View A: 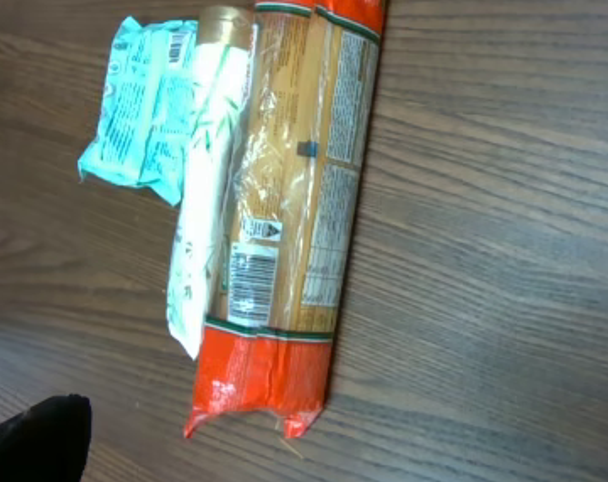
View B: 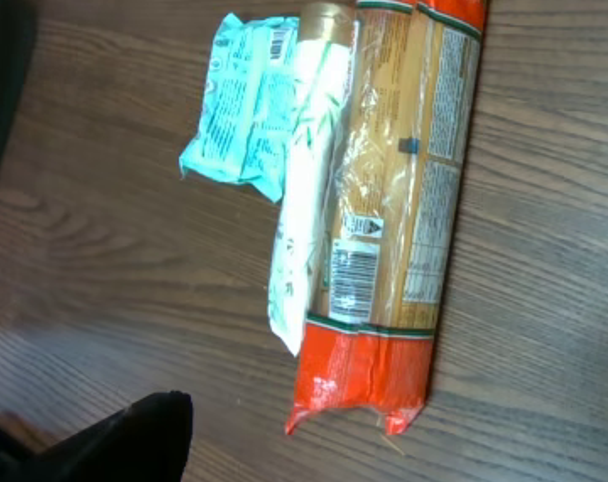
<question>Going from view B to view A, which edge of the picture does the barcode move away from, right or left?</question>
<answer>Right</answer>
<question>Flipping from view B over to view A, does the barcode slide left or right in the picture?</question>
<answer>Left</answer>
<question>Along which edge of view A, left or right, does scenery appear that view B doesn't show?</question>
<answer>Right</answer>
